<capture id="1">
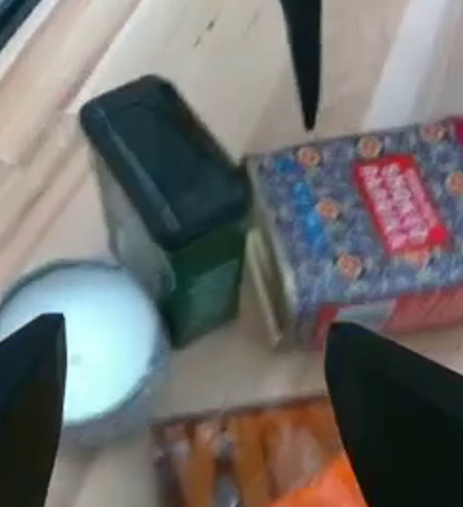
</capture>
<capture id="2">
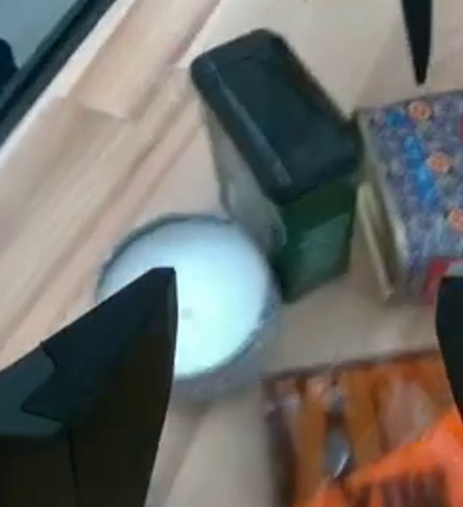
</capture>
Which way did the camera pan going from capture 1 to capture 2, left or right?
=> left
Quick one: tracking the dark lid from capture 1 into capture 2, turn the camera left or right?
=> right
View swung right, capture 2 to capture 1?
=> yes
